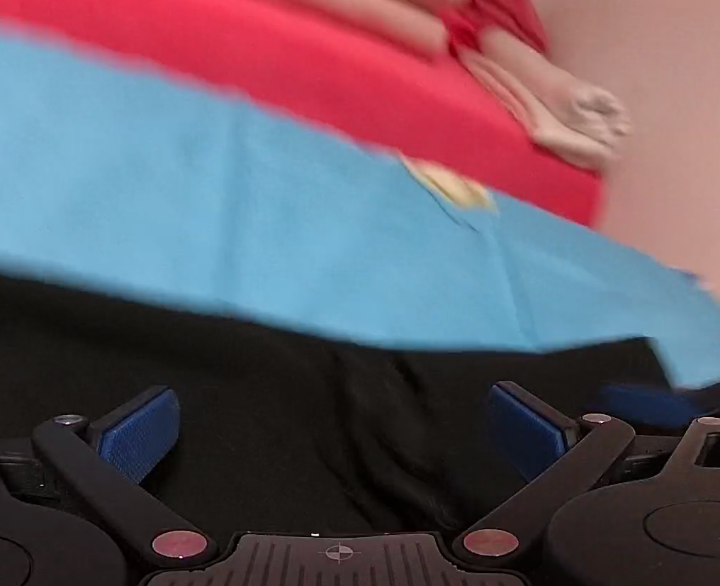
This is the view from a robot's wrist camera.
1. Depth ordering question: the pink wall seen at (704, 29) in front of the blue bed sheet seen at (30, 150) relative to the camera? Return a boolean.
False
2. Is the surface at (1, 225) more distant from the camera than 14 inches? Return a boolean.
False
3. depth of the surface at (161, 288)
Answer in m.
0.236 metres, roughly.
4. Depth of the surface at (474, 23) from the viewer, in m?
The surface at (474, 23) sits about 1.227 metres away.
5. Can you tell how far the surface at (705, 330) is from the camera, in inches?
That's 22.6 inches.
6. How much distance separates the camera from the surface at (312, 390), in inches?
Looks like 9.1 inches.
